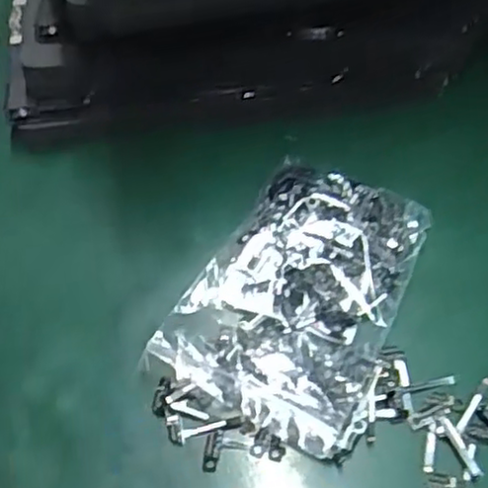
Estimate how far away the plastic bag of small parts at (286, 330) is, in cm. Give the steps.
Edges: (323, 170), (242, 433)
True size ≈ 13.6 cm
Size in pixels = √((323 − 242)² + (433 − 170)²) = 275 px
Focal length ≈ 720 px
Distance = focal length × true size / size in pixels = 720 × 13.6 / 275 = 35.6 cm
